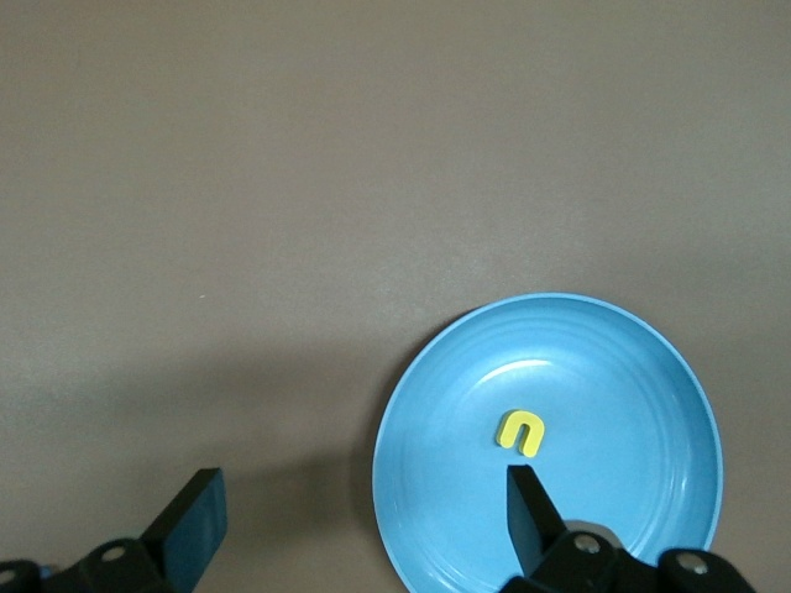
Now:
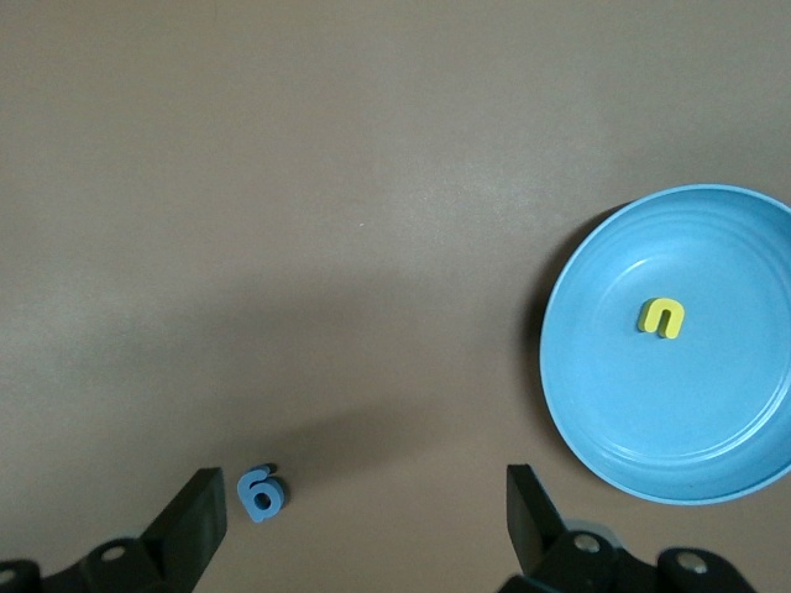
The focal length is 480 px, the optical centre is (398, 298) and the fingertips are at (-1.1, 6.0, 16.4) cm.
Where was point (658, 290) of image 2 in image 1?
[520, 401]
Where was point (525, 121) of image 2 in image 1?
[393, 208]
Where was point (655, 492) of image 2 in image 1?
out of view
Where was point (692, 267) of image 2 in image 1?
[559, 380]
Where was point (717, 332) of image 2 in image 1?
[581, 455]
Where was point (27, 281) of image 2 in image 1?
out of view
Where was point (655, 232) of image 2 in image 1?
[523, 337]
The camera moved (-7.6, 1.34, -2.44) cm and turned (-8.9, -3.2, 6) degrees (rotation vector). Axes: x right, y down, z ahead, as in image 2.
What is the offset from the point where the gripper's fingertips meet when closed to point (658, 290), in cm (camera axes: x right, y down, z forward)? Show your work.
Same point in image 1: (520, 401)
Lens distortion: small
Corrected for the turn = (520, 401) rotated by (8.9, 3.2, -6) degrees = (553, 312)
Parallax in x = 553 − 658 = -105 px
Pixels from centre = 553 − 398 = 155 px
Depth = (focal length × move right − pixels from centre × move ahead) ÷ parallax = (480 × (-7.6) − 155 × (-2.44)) ÷ (-105) = (-3648 − (-378.2)) ÷ (-105) = -3269.8 ÷ (-105) = 31.1 cm
Right of the camera ≈ 17.0 cm
Down from the camera ≈ -0.5 cm
From the fingertips = (right, down, depth) − fingertips = (17.0, -0.5, 31.1) − (-1.1, 6.0, 16.4) = (18.1, -6.5, 14.7) cm
If I closed now, would that point be between the fingertips? no
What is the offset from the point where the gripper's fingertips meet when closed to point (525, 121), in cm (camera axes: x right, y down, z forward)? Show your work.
Same point in image 1: (393, 208)
Lens distortion: small
Corrected for the turn = (393, 208) rotated by (8.9, 3.2, -6) degrees = (406, 128)
Parallax in x = 406 − 525 = -119 px
Pixels from centre = 406 − 398 = 8 px
Depth = (focal length × move right − pixels from centre × move ahead) ÷ parallax = (480 × (-7.6) − 8 × (-2.44)) ÷ (-119) = (-3648 − (-19.52)) ÷ (-119) = -3628.48 ÷ (-119) = 30.5 cm
Right of the camera = (x − centre x) × depth ÷ focal length = (525 − 398) × 30.5 ÷ 480 = 8.1 cm
Down from the camera = (y − centre y) × depth ÷ focal length = (121 − 298) × 30.5 ÷ 480 = -11.2 cm
From the fingertips = (right, down, depth) − fingertips = (8.1, -11.2, 30.5) − (-1.1, 6.0, 16.4) = (9.2, -17.2, 14.1) cm
If I closed now, would that point be between the fingertips? no
